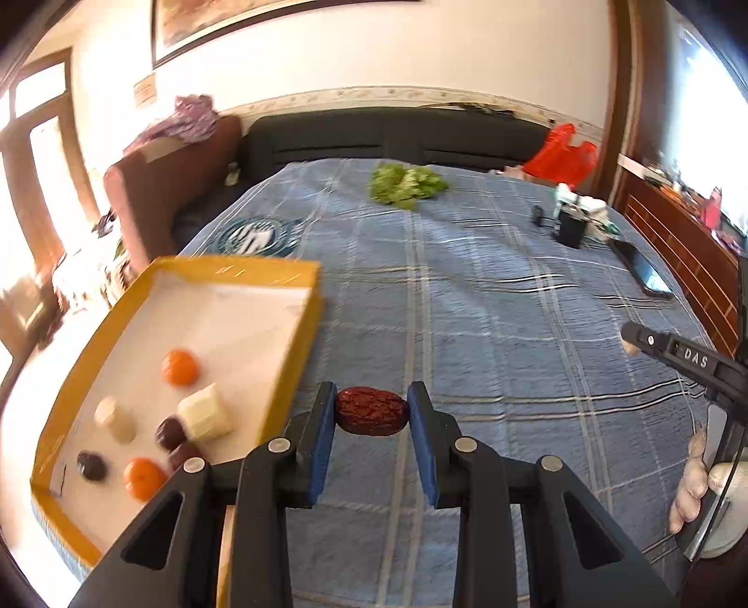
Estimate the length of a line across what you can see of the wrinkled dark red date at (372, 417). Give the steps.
Physical span ≈ 2.0 cm
Endpoints: (372, 387), (372, 436)
Span in the image = 436 − 387 = 49 px
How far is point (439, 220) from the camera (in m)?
0.382
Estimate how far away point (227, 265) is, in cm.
28.0
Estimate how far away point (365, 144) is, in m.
1.286
